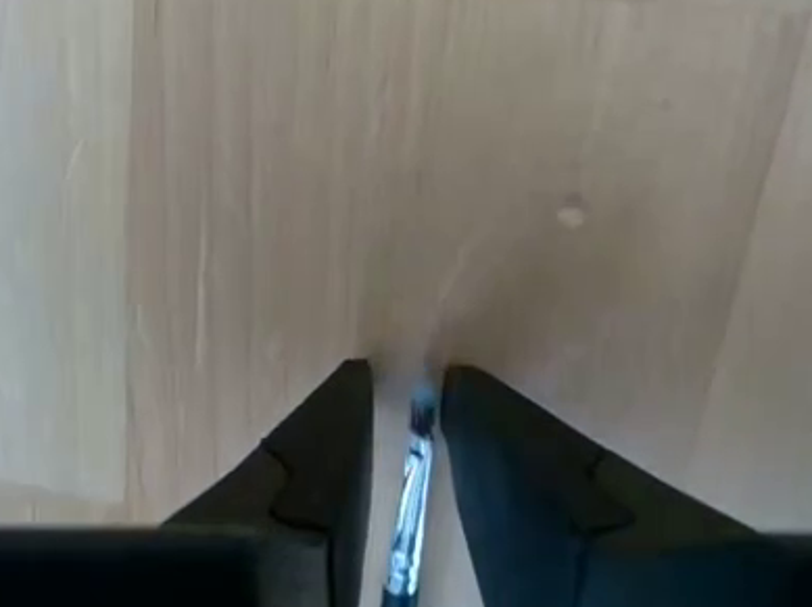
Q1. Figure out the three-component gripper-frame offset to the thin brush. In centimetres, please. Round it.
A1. 0 cm left, 2 cm down, 0 cm back

